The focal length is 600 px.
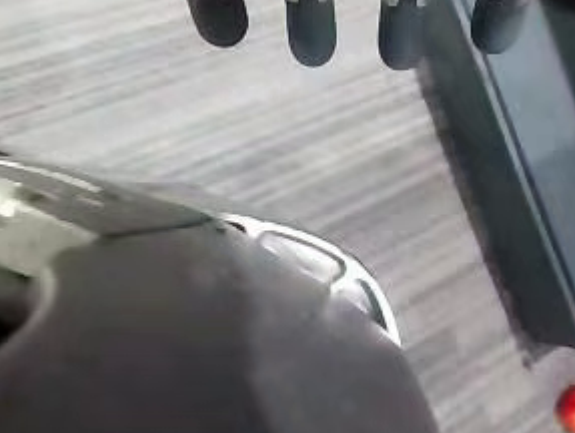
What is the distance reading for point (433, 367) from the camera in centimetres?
70.5

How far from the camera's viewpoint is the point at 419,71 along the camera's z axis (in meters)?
0.695

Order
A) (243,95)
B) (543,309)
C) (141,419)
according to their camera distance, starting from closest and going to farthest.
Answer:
(141,419)
(243,95)
(543,309)

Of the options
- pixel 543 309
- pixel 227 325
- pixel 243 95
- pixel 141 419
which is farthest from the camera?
pixel 543 309

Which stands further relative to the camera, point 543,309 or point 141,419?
point 543,309

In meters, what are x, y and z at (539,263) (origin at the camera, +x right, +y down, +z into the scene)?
(0.300, 0.056, 0.690)

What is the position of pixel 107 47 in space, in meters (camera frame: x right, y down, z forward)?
(-0.167, -0.161, 0.605)

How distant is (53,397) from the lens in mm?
105

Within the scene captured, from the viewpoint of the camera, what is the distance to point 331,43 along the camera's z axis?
0.169 metres

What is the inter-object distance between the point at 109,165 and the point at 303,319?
50.4 centimetres

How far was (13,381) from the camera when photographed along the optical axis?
0.358 ft

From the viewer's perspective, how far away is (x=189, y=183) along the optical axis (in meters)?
0.627

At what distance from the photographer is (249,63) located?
0.643 metres

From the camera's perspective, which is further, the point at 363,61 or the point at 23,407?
the point at 363,61

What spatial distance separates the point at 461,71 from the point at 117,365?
2.120 ft

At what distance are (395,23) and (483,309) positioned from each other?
0.628 meters

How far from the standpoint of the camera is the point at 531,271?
71.2 centimetres

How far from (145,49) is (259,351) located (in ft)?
1.785

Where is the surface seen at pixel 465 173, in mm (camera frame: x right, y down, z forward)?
(217, -53, 715)

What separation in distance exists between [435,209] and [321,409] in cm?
62.0

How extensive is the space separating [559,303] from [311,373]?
65.9cm

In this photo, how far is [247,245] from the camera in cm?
17.5

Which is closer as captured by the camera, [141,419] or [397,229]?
[141,419]
